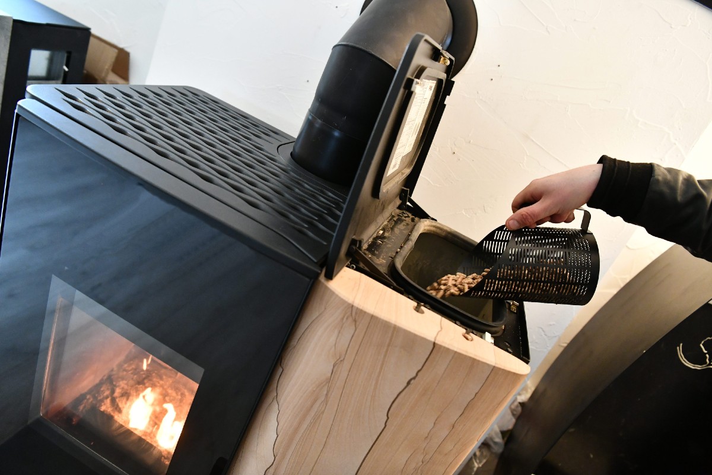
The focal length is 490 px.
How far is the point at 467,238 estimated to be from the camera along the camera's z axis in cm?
102

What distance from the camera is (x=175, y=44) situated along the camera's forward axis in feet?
4.64

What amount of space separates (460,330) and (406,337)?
96mm

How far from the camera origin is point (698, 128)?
43.1 inches

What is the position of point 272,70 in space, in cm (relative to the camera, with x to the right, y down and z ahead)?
(-23, -46, 135)

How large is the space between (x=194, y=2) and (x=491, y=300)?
1.12 m

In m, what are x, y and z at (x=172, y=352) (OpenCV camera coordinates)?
(-0.29, 0.18, 0.76)

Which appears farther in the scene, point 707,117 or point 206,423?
point 707,117

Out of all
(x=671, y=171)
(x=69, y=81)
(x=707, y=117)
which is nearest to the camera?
(x=671, y=171)

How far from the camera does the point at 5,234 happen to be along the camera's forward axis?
2.71 feet

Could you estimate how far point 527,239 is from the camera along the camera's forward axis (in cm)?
83

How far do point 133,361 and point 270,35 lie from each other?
0.90 metres

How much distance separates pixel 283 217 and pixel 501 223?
70cm

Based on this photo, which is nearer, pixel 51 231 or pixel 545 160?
pixel 51 231

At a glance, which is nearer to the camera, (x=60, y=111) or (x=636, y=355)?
(x=60, y=111)

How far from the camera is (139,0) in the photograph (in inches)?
62.7

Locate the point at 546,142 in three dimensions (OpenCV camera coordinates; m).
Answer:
(0.46, -0.23, 1.18)

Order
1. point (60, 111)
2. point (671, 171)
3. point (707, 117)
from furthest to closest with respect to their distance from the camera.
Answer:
point (707, 117) → point (671, 171) → point (60, 111)

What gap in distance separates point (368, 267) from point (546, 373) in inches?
41.6

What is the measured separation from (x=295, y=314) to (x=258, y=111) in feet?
2.92

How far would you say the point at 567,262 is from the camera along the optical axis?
0.79 meters

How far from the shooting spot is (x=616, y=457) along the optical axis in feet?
4.03

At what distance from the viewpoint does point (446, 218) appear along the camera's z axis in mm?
1311
